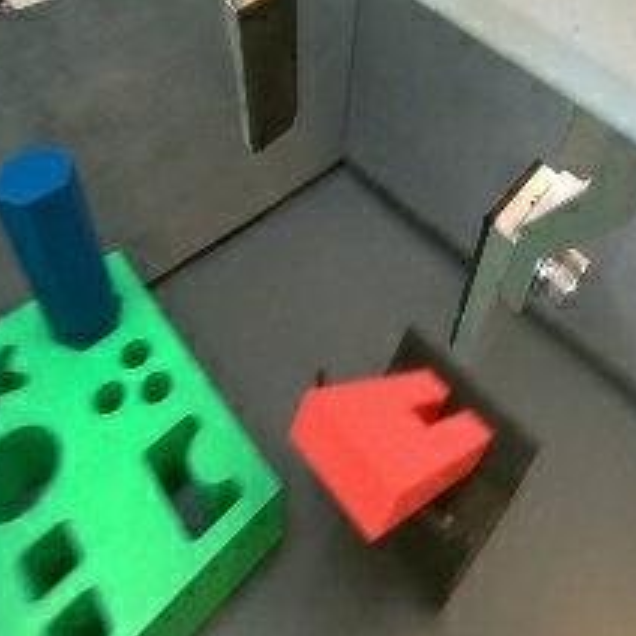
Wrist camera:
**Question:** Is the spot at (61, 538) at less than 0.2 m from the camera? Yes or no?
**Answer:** no

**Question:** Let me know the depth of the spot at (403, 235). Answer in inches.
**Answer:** approximately 19.8 in

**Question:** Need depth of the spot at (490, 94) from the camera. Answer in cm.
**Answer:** approximately 47.6 cm

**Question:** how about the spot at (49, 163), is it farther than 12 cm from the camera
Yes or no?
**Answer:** yes

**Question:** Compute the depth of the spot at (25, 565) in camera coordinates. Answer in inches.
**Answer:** approximately 10.7 in

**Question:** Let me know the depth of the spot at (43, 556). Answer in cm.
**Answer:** approximately 28.4 cm

